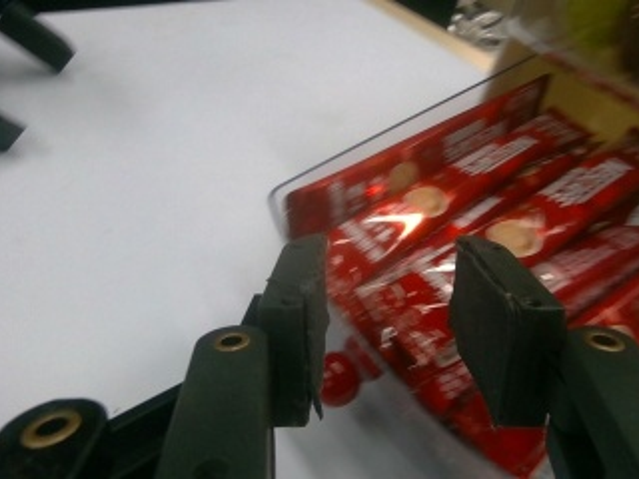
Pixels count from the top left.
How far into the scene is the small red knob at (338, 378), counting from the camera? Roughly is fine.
137 millimetres

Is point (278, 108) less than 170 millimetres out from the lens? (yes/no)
No

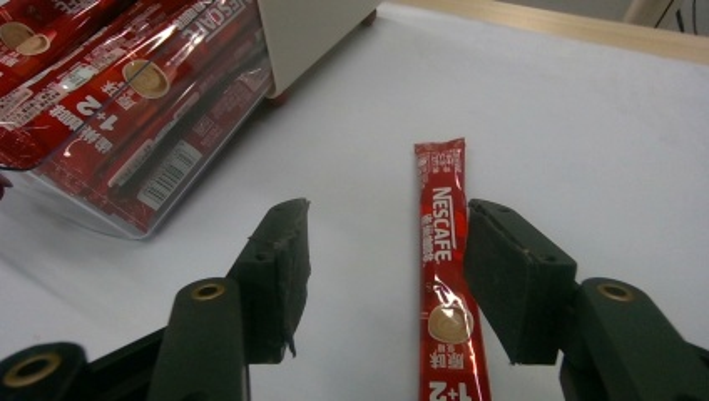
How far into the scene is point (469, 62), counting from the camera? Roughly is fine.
259 millimetres

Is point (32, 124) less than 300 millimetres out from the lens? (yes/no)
Yes

